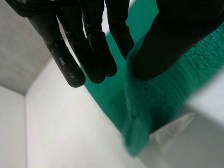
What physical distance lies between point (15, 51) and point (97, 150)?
0.58m

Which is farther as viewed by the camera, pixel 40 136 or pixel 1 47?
pixel 1 47

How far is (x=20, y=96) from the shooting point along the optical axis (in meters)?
0.64

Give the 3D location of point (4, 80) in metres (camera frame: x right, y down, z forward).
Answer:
(-0.484, -0.022, 0.612)

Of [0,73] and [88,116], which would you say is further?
[0,73]

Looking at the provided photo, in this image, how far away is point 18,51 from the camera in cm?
59.6

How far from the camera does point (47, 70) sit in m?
0.62

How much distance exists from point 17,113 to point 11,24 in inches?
13.99

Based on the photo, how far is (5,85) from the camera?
2.038 ft

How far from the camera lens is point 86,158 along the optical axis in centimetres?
26.3

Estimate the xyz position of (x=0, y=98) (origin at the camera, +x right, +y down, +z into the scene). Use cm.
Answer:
(-43.0, 5.0, 52.1)

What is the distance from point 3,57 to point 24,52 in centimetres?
8.5

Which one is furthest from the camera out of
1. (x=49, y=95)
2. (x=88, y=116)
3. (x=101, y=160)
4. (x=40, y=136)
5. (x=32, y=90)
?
(x=32, y=90)

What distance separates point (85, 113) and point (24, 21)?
0.51 metres

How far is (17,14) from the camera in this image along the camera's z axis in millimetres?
546

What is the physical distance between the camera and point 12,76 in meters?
0.62

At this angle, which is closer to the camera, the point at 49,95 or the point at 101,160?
the point at 101,160

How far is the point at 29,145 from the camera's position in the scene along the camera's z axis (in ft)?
1.34

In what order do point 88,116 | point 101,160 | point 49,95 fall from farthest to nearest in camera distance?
point 49,95, point 88,116, point 101,160

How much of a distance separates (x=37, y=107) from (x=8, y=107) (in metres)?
0.11

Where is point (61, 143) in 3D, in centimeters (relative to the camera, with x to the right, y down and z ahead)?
(-12.3, 14.0, 32.8)

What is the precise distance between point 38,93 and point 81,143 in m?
0.37

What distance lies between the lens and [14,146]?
1.293 ft
